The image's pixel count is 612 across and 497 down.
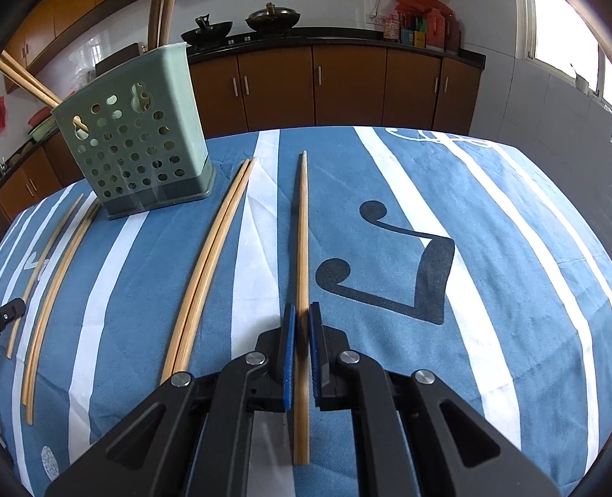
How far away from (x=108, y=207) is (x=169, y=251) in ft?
0.39

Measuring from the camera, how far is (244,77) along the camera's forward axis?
39.67 inches

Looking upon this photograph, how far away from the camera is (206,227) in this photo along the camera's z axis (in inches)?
7.37

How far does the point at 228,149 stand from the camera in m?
0.28

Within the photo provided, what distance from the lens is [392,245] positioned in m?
0.17

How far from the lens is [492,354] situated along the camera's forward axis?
10.6 centimetres

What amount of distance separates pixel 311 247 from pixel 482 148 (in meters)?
0.36

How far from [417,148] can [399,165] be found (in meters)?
0.07

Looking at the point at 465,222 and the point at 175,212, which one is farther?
the point at 175,212

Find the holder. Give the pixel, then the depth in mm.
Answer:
[134,145], 156 mm

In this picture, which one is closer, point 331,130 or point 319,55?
point 331,130

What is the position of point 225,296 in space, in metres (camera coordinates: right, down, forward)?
(-0.050, 0.030, 0.144)

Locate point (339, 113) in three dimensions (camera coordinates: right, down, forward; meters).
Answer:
(0.198, -0.788, 1.255)

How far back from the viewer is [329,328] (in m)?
0.10

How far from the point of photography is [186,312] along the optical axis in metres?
0.13

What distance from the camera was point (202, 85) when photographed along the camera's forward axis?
98.5 centimetres

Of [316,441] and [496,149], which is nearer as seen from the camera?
[316,441]

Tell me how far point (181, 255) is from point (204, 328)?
0.07 m
